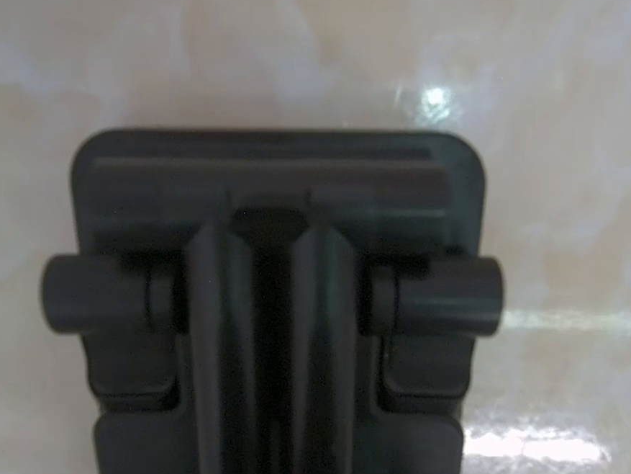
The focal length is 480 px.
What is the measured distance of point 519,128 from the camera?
0.09m

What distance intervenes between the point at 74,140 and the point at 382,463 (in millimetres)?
75

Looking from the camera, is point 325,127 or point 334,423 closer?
point 334,423

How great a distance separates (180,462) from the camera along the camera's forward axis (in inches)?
3.03

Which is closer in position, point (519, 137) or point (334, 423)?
point (334, 423)

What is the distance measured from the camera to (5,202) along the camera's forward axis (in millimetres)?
89

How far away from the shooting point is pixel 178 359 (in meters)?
0.07

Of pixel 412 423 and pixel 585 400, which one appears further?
pixel 585 400

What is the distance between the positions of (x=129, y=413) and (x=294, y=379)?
1.21 inches

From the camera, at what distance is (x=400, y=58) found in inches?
3.37

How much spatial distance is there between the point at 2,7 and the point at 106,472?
0.07 metres

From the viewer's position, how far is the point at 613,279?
0.09 meters

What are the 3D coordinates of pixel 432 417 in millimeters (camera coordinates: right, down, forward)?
(19, 28, 77)

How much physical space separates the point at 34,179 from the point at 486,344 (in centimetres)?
9.0

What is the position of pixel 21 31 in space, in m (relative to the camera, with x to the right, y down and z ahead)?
(-0.049, -0.031, 0.084)

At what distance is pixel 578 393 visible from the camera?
9.8 centimetres

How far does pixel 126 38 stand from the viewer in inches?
3.33

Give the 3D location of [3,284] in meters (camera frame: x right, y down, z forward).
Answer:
(-0.060, 0.009, 0.092)

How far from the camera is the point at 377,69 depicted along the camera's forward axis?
0.282ft

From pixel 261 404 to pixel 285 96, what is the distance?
49mm
